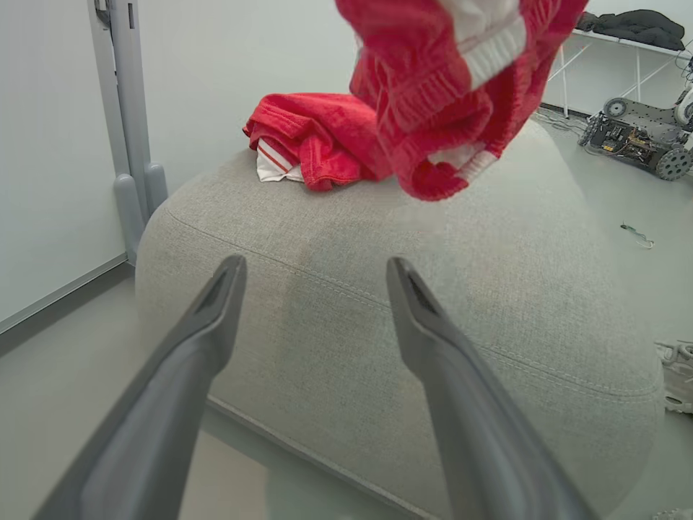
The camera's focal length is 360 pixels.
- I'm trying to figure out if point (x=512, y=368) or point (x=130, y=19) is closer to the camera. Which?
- Point (x=512, y=368) is closer.
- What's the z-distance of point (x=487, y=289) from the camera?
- Approximately 32.0cm.
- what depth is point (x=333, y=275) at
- 31.9cm or so.
